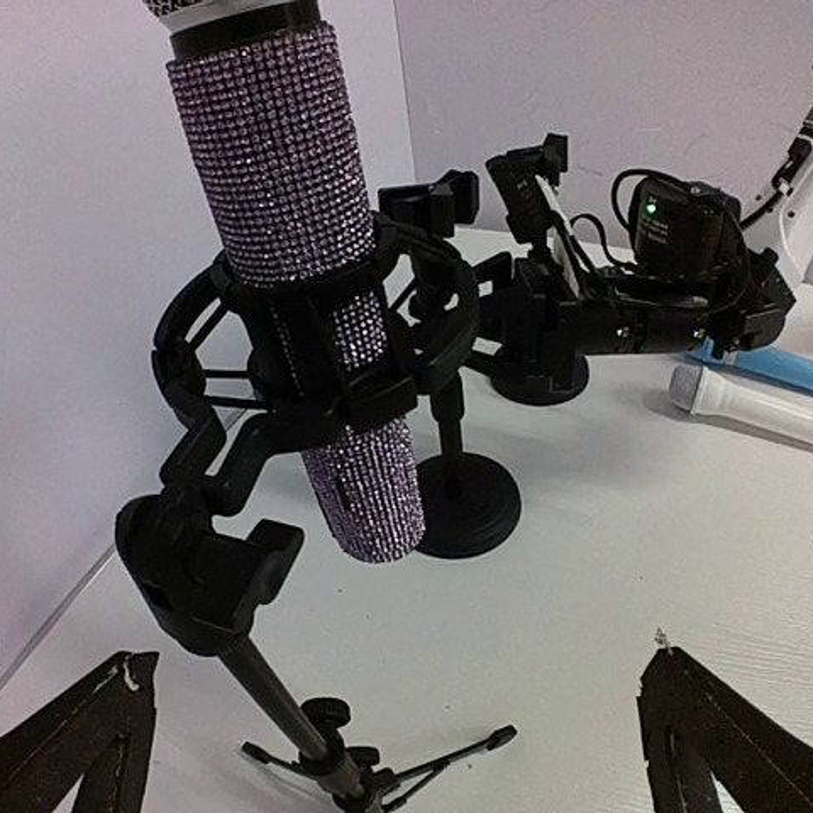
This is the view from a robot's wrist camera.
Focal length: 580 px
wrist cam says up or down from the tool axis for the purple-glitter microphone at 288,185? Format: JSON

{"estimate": "up"}

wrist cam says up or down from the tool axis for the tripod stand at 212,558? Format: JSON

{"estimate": "up"}

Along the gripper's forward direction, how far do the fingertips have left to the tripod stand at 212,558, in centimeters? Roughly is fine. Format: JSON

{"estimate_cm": 2}

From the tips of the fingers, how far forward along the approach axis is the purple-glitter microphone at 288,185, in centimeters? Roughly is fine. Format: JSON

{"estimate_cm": 7}

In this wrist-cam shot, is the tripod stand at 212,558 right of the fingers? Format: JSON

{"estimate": false}

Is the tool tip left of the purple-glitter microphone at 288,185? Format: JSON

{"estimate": false}

